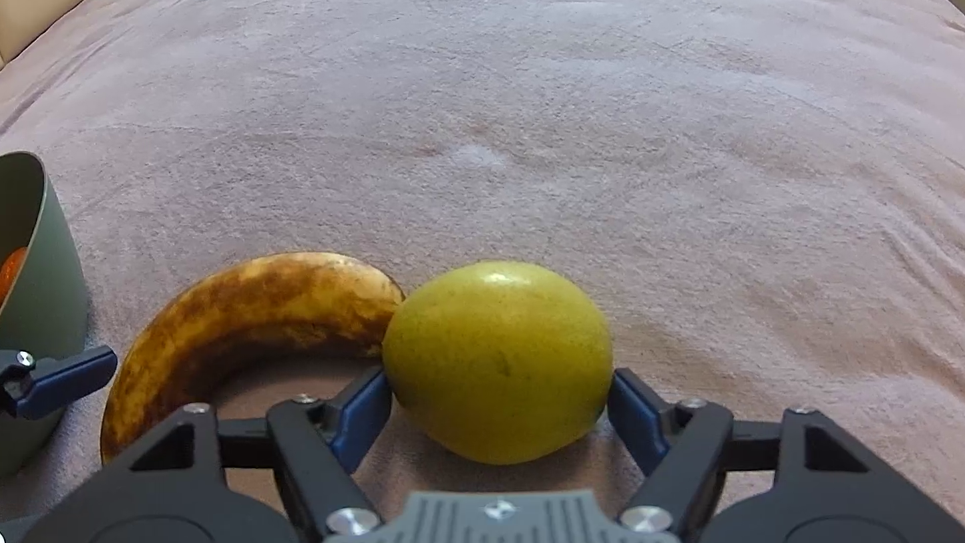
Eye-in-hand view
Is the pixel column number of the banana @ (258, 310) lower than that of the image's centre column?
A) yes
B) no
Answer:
A
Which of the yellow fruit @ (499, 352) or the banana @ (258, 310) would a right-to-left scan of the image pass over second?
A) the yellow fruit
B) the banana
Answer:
B
